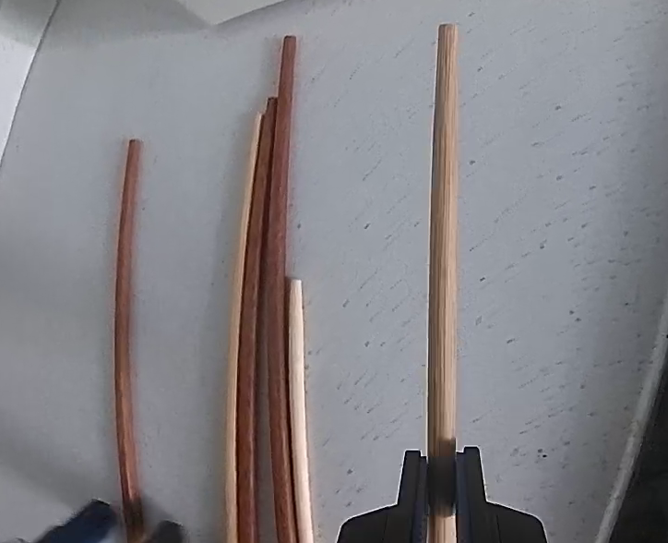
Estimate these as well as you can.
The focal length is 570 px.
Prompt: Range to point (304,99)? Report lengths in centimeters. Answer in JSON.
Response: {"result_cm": 20.5}

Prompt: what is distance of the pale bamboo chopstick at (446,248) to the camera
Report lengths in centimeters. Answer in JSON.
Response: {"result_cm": 12.3}

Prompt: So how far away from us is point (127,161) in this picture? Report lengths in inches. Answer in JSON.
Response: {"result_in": 9.4}

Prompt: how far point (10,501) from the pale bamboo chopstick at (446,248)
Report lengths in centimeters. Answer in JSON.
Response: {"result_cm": 28.2}

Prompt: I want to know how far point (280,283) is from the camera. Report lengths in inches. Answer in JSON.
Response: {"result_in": 7.7}

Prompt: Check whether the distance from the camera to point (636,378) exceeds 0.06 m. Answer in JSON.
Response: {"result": true}

